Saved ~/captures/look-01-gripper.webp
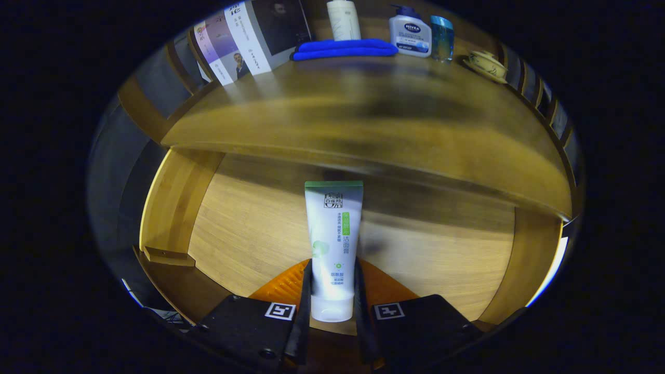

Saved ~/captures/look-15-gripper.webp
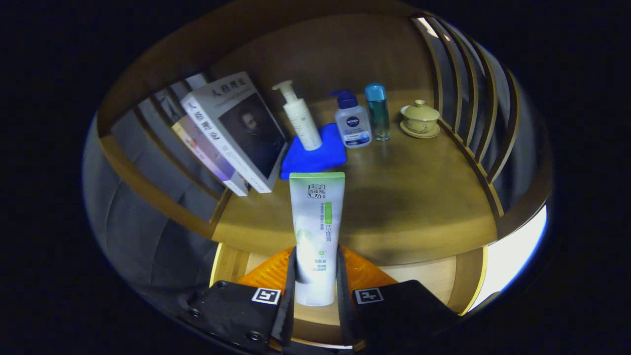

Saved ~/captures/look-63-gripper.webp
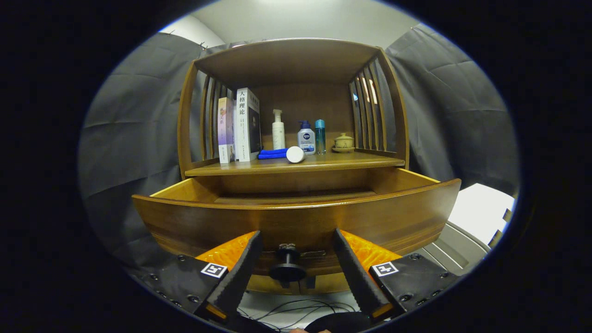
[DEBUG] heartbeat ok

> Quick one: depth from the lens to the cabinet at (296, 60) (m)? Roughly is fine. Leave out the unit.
0.37
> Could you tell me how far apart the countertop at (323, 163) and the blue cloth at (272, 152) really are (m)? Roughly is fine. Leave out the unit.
0.22
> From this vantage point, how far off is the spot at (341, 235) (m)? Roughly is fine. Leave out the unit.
0.12
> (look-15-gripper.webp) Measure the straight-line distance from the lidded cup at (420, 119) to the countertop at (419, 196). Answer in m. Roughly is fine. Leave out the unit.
0.18
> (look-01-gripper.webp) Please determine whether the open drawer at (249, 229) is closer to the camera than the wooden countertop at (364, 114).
no
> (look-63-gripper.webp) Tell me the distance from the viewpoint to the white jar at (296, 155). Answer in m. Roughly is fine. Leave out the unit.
0.34
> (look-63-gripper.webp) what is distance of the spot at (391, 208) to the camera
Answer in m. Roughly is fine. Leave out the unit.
0.14
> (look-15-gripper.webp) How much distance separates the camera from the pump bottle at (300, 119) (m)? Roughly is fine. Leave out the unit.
0.30
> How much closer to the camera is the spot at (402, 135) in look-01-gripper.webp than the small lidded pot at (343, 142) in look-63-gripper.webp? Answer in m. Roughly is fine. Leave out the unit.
0.46
